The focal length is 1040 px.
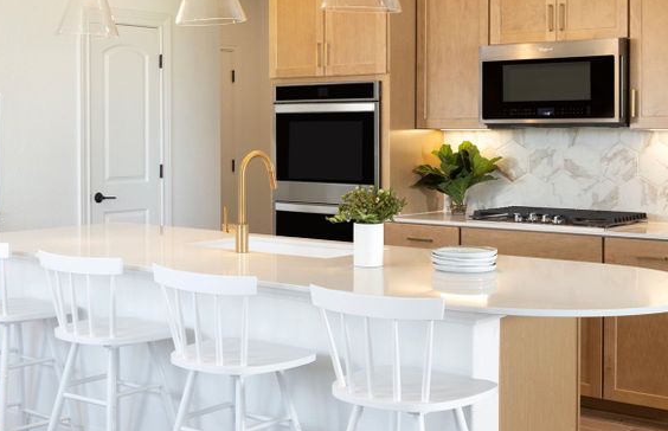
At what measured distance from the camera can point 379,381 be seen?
9.75ft

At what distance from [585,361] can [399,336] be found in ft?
6.76

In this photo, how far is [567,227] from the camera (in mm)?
4954

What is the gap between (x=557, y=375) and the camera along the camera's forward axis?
3.48 meters

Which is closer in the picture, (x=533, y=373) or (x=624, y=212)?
(x=533, y=373)

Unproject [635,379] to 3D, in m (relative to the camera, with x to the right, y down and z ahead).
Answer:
(1.35, 0.74, 4.81)

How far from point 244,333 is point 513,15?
2937 millimetres

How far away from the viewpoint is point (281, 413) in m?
3.54

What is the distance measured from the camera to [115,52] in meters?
6.41

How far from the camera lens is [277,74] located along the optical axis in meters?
6.09

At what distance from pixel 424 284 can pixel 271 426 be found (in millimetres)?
780

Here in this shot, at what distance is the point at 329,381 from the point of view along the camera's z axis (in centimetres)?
339

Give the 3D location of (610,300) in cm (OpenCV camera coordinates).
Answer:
(74, 23, 287)

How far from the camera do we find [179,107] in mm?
6847

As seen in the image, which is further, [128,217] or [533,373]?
[128,217]

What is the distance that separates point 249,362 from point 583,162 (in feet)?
9.75

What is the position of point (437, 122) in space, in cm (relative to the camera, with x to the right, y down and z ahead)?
(57, -51, 576)

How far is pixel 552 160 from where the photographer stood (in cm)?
569

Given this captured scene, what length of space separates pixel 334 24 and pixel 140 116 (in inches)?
60.1

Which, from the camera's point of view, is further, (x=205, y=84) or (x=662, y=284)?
(x=205, y=84)

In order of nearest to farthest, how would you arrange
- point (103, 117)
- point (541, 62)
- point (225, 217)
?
point (225, 217), point (541, 62), point (103, 117)

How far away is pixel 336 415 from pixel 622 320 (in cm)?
194

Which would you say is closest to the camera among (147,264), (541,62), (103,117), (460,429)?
(460,429)
